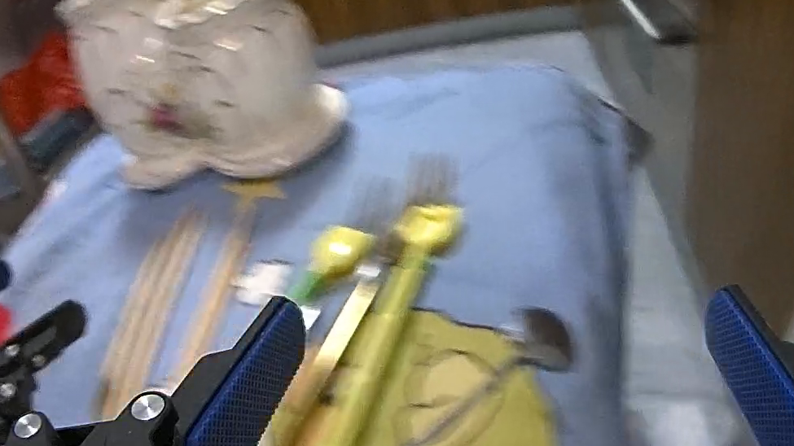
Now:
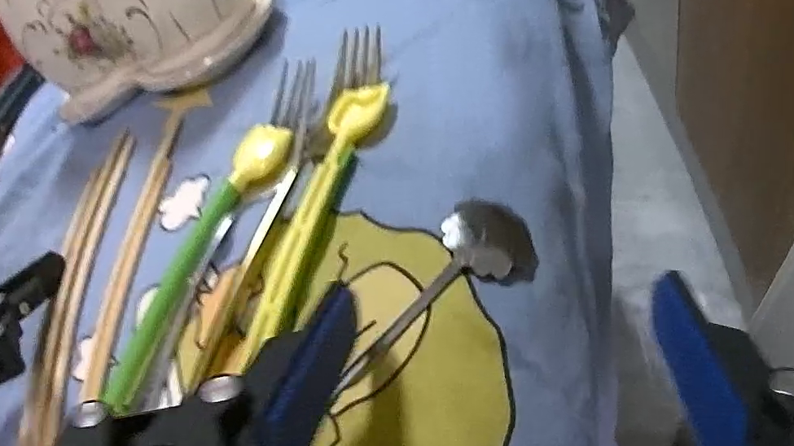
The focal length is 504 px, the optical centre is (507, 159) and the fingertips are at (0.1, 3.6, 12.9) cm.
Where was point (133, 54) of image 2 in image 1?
[211, 139]
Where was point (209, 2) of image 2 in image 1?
[288, 104]
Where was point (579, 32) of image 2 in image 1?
[608, 163]
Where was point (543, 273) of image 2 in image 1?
[585, 366]
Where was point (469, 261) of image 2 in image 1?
[528, 354]
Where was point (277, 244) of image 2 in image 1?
[364, 330]
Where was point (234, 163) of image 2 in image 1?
[312, 255]
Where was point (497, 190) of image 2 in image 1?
[550, 300]
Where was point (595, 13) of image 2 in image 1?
[621, 146]
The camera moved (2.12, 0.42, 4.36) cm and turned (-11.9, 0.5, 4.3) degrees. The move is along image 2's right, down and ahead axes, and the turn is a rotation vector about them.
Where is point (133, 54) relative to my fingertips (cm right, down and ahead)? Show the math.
Same point in image 1: (211, 139)
Lens distortion: too large to triangulate
Estimated depth ≈ 21.0 cm
Right of the camera ≈ -20.0 cm
Down from the camera ≈ -5.6 cm
From the fingertips = (right, down, depth) - fingertips = (-20.0, -5.6, 21.0) - (0.1, 3.6, 12.9) = (-20.1, -9.2, 8.1) cm
Would closing now pinch that exact spot? no
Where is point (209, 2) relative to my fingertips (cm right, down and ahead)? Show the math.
Same point in image 1: (288, 104)
Lens distortion: too large to triangulate
Estimated depth ≈ 21.3 cm
Right of the camera ≈ -15.1 cm
Down from the camera ≈ -8.0 cm
From the fingertips = (right, down, depth) - fingertips = (-15.1, -8.0, 21.3) - (0.1, 3.6, 12.9) = (-15.2, -11.6, 8.4) cm
Would closing now pinch that exact spot? no
